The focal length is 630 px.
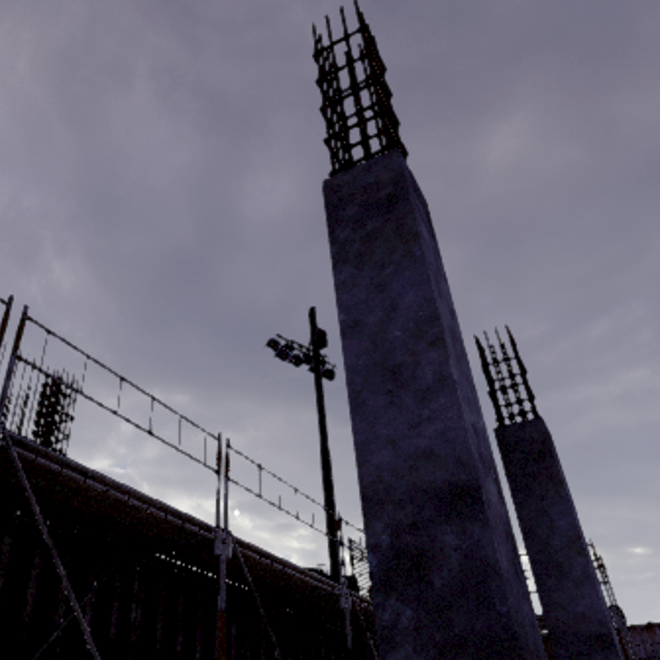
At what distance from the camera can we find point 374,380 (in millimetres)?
3658

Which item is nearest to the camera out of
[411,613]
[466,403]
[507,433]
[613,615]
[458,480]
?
[411,613]

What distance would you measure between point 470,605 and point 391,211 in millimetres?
2394

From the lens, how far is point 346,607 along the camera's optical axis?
37.8 feet

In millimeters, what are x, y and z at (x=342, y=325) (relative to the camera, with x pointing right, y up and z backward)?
(62, 39, -3942)

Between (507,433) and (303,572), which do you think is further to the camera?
(303,572)

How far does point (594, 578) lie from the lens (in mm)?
7305

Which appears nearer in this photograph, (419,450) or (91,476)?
(419,450)

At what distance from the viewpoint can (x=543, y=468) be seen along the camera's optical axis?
805 cm

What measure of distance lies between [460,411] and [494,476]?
48 cm

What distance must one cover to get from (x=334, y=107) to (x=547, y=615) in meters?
5.80

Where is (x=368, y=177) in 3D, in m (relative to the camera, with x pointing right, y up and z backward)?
(0.25, 1.09, -4.47)

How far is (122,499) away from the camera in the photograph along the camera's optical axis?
6.97 meters

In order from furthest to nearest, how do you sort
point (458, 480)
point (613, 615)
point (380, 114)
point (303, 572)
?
point (613, 615), point (303, 572), point (380, 114), point (458, 480)

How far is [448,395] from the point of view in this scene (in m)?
3.42

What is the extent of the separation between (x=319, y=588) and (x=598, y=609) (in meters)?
5.69

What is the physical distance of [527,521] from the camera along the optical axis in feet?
25.7

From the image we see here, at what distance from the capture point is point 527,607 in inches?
126

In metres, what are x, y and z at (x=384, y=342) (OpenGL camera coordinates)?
(0.30, -0.07, -3.75)

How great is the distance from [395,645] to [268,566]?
7.79 m

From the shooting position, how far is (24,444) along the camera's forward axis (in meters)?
6.07

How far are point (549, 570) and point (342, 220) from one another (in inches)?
203

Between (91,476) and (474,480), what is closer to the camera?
(474,480)
